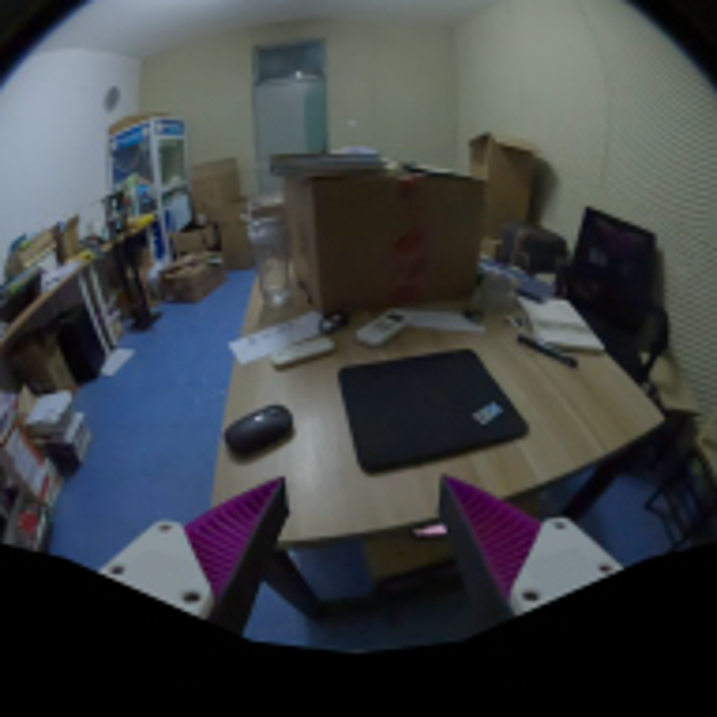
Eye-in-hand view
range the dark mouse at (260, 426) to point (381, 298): 42.9 centimetres
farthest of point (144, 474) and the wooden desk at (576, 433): point (144, 474)
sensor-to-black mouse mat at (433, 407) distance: 48.1 centimetres
